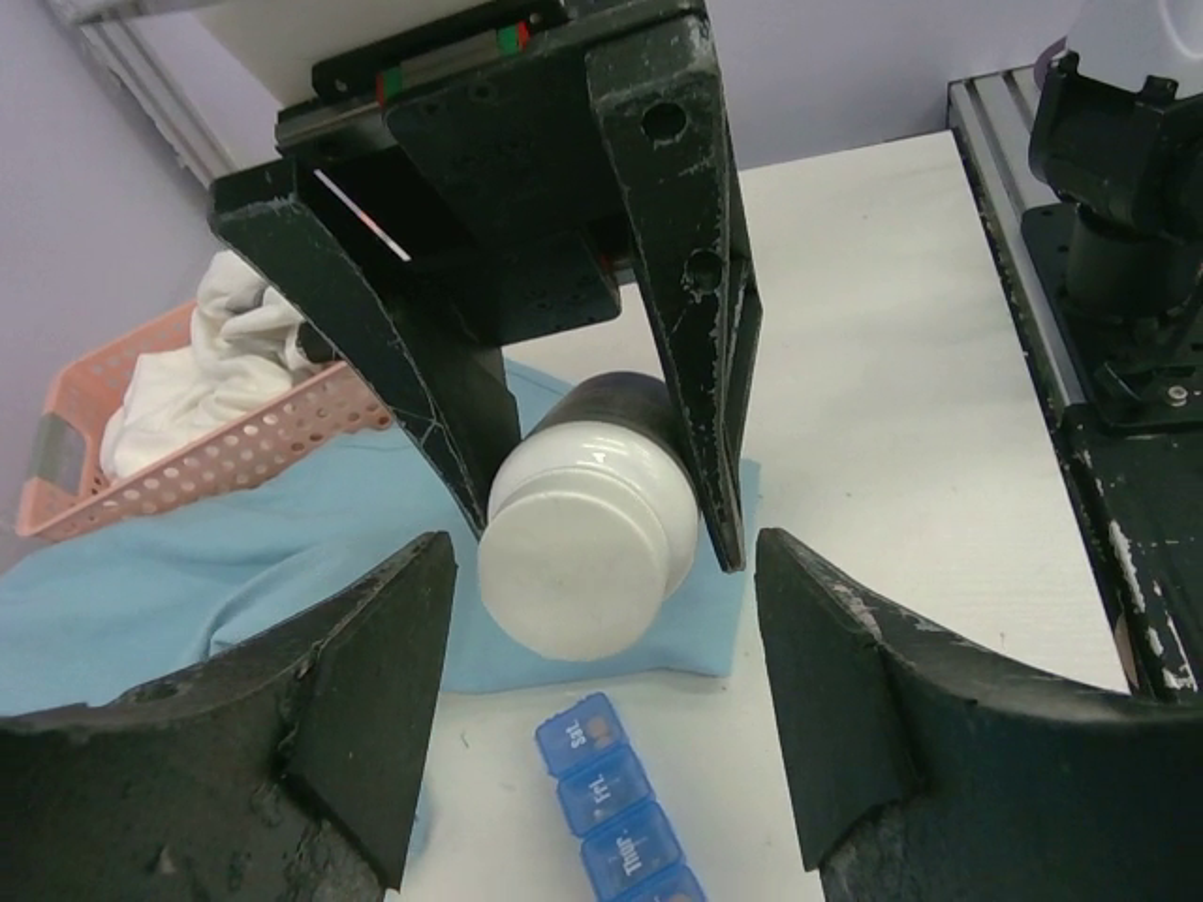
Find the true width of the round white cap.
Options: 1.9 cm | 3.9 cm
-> 3.9 cm
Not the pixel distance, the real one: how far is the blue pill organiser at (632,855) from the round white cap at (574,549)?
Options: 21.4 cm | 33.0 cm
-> 21.4 cm
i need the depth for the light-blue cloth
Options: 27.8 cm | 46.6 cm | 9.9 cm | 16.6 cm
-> 46.6 cm
